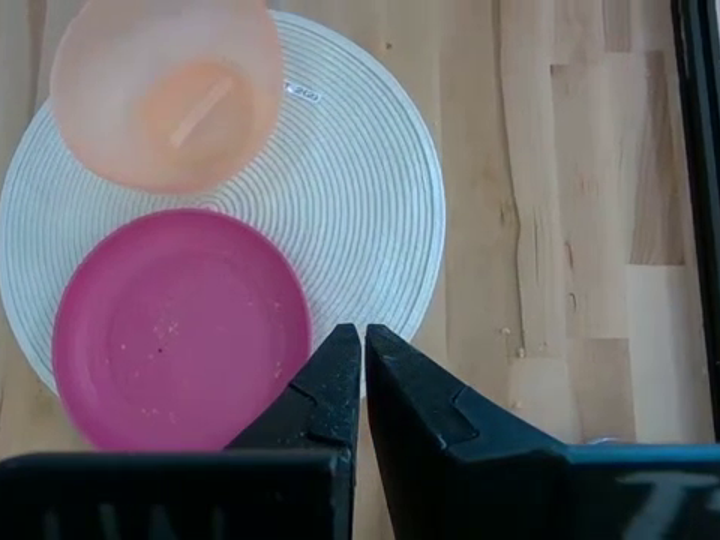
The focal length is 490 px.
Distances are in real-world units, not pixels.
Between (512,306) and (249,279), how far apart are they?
19.8cm

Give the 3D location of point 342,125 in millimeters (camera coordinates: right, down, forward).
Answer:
(-15, -117, 402)

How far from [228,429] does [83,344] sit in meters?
0.13

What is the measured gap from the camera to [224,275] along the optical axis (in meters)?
0.38

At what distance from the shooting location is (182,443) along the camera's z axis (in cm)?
34.8

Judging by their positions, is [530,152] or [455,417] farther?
[530,152]

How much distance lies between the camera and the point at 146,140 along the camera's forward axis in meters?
0.40

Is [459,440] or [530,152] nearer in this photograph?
[459,440]

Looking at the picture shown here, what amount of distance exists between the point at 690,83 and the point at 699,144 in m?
0.05

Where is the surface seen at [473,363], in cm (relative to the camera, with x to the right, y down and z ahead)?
(8.2, 6.9, 37.2)

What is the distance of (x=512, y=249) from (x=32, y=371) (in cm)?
38.9

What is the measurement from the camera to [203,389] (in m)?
0.36

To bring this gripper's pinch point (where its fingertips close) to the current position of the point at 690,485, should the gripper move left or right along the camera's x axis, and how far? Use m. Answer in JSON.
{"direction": "right", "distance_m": 0.024}

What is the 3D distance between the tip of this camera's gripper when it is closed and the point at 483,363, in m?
0.28

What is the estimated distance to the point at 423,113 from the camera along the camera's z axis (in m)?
0.41

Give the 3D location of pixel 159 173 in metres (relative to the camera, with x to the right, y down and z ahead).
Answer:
(-0.160, -0.077, 0.383)

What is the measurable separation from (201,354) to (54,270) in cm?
14.5

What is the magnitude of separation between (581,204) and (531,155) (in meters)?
0.05

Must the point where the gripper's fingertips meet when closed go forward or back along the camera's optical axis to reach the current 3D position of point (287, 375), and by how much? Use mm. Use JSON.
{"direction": "forward", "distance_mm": 248}

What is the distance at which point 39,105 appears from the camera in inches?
16.16

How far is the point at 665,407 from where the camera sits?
0.37m

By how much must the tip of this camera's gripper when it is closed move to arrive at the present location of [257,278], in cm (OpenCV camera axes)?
(-8.0, -1.2, 26.4)

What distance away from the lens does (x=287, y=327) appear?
0.37 m

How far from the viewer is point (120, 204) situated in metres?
0.39

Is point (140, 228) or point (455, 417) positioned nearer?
point (455, 417)
